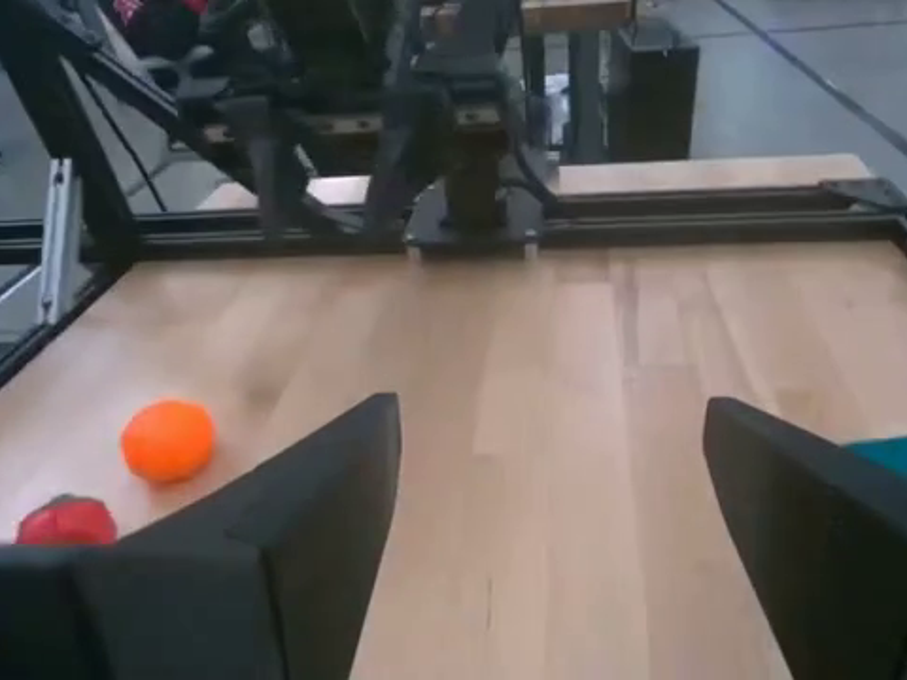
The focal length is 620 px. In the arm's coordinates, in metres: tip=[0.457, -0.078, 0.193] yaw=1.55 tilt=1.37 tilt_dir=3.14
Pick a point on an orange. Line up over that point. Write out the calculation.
Orange: at (169, 439)
Where the gripper would land: below the image
Gap right in the image ~ -0.216 m
Gap up in the image ~ 0.192 m
Image right, in the arm's axes = (cos(yaw), sin(yaw)) = (cos(1.55), sin(1.55)) = (0.021, 1.000)
Image up, in the arm's axes = (-sin(yaw), cos(yaw)) = (-1.000, 0.021)
Move = gap right * image right + gap up * image up = -0.216 * (0.021, 1.000) + 0.192 * (-1.000, 0.021) = (-0.197, -0.212) m
New position = tip + move = (0.457, -0.078) + (-0.197, -0.212) = (0.260, -0.290) m
Length of the move = sqrt((-0.197)**2 + (-0.212)**2) = 0.289 m
Lined up before moving (within 0.02 m)? 0.289 >= 0.02, so no
